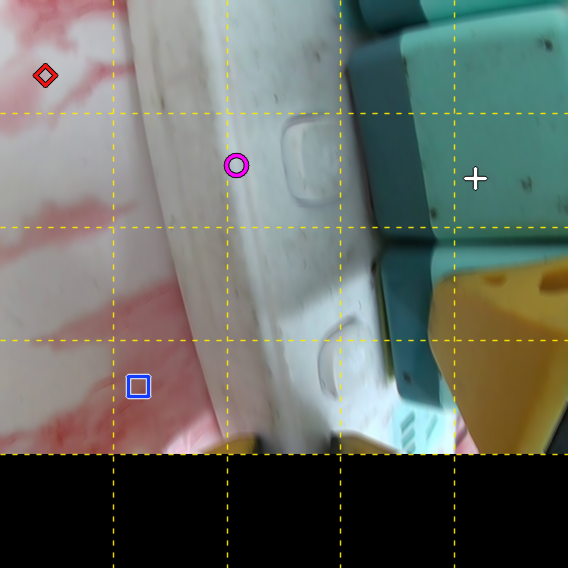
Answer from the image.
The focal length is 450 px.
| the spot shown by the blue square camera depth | 9 centimetres. |
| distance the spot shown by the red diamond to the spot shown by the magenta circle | 4 centimetres. |
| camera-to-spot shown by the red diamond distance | 7 centimetres. |
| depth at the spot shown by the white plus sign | 7 centimetres. |
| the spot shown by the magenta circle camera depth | 7 centimetres. |
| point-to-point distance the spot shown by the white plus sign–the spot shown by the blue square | 8 centimetres. |
